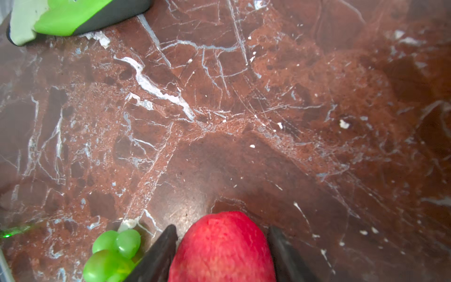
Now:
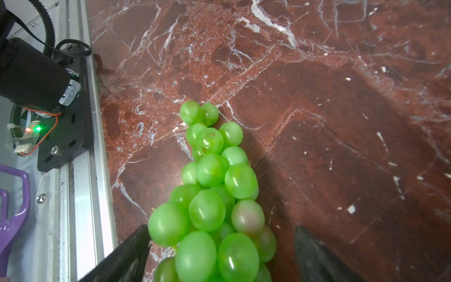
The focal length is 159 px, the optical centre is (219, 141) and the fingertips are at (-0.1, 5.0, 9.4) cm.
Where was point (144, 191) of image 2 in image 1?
out of view
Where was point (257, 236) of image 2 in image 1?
out of view
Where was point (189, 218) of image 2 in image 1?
out of view
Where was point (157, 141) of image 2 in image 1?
out of view
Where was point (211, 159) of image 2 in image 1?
out of view
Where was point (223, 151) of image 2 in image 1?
out of view
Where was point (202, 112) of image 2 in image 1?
[115, 253]
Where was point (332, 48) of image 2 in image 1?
[228, 112]
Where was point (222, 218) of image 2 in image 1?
out of view
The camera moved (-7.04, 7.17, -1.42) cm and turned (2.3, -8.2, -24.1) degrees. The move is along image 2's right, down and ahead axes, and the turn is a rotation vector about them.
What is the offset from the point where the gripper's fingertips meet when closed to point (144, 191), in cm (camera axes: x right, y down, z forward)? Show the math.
Match in image 1: out of view, so can't triangulate
Estimated depth: about 15.1 cm
Right of the camera: about -7.2 cm
Down from the camera: about 4.5 cm
Offset = (right, down, depth) - fingertips = (-7.2, 4.5, 15.1) - (-0.1, 5.0, 9.4) = (-7.1, -0.5, 5.7) cm
Between the fingers? no
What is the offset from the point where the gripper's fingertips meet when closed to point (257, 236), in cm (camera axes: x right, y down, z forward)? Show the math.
Match in image 1: out of view, so can't triangulate
Estimated depth: about 8.4 cm
Right of the camera: about 2.0 cm
Down from the camera: about 4.7 cm
Offset = (right, down, depth) - fingertips = (2.0, 4.7, 8.4) - (-0.1, 5.0, 9.4) = (2.1, -0.3, -1.0) cm
Between the fingers? maybe
